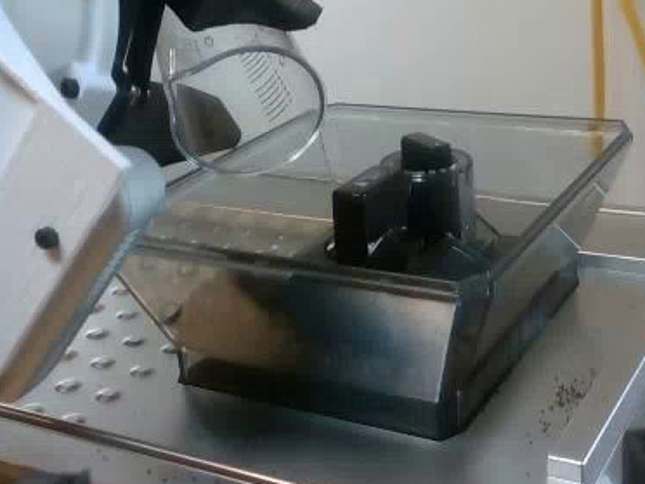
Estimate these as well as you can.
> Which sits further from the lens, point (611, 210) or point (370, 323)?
point (611, 210)
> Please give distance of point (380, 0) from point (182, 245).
91.9 cm
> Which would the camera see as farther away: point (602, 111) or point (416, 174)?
point (602, 111)
